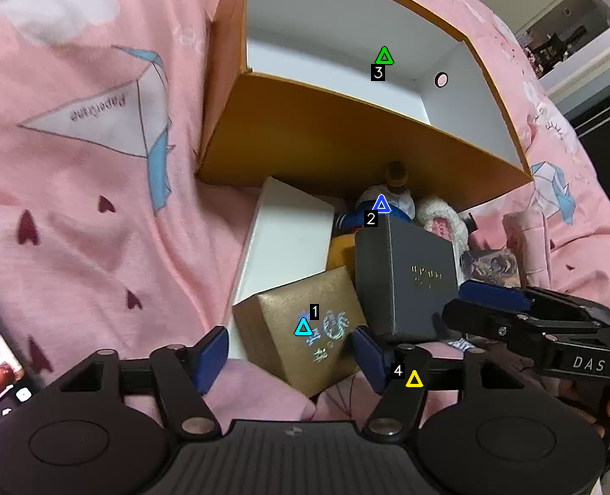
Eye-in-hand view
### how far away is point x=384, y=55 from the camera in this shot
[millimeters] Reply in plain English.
I'd say 360mm.

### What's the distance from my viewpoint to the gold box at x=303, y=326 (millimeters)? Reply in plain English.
Roughly 154mm.

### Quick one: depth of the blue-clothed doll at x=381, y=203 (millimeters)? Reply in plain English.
244mm.

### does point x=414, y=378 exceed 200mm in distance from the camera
no

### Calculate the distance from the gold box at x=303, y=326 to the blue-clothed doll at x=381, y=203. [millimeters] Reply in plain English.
Estimated: 132mm.

